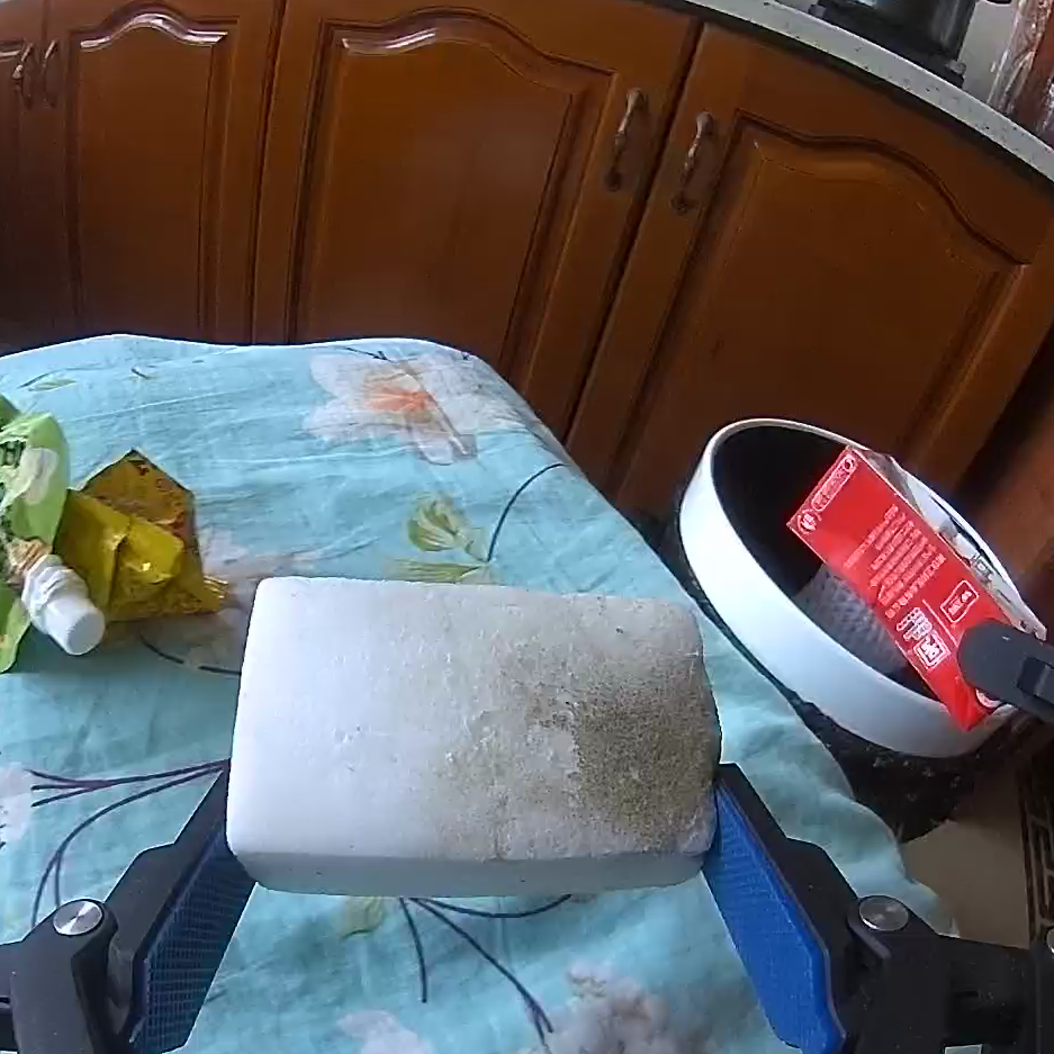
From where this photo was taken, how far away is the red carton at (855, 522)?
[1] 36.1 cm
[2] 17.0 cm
[2] 17.0 cm
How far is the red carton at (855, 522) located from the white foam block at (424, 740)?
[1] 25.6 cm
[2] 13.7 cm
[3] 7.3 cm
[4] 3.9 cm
[2] 13.7 cm
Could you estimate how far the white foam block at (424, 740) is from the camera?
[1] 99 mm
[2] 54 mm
[1] 99 mm
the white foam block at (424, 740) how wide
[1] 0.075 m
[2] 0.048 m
[2] 0.048 m
